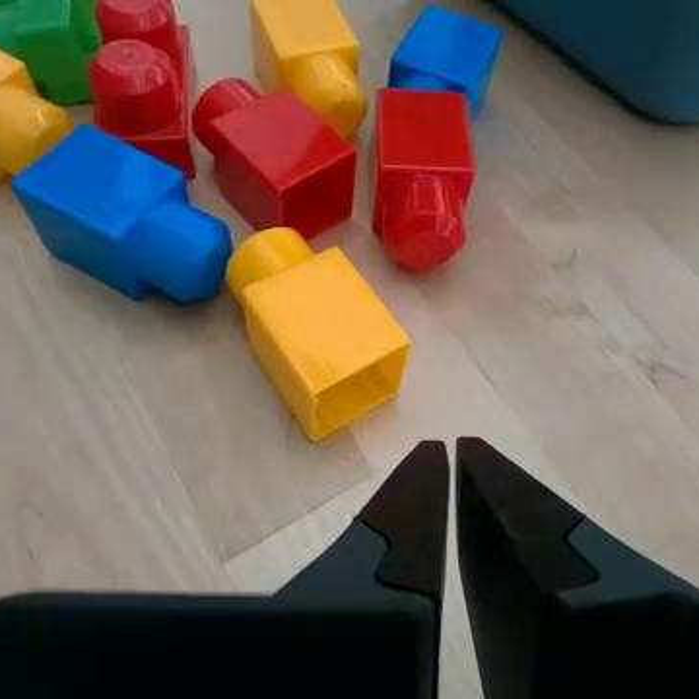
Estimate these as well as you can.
Which direction, right or left, should a viewer glance to move from the small green block seen at [41, 30] over to the yellow block seen at [303, 39] in this picture? Format: JSON
=> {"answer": "right"}
To move the yellow block seen at [303, 39] onto the spot of the blue block seen at [123, 230] by the shortest path, which way does it go in the image, right or left? Format: JSON
=> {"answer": "left"}
If this photo were rotated 360 degrees, which side would the small green block seen at [41, 30] be on, left or right? Format: JSON
=> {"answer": "left"}
Of the two upright gridlines in a rule-of-thirds overlay, which one, right or left, is more distant from the blue block seen at [123, 230]? Format: JSON
=> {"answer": "right"}
